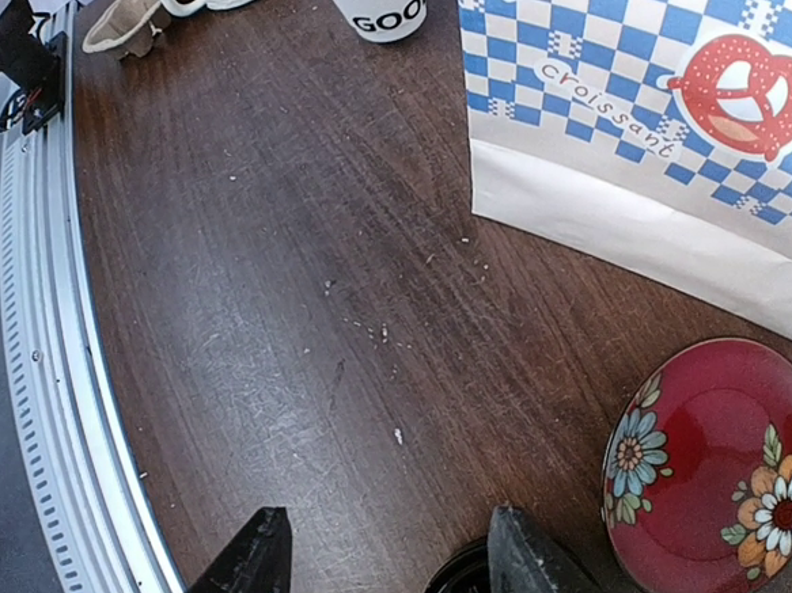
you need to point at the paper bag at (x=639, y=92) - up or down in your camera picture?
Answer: up
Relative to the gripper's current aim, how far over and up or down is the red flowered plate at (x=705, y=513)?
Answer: right 183mm and down 110mm
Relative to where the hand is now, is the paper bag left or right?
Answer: right
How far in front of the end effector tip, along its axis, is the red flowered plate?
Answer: approx. 66mm
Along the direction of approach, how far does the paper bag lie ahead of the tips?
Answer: approx. 90mm
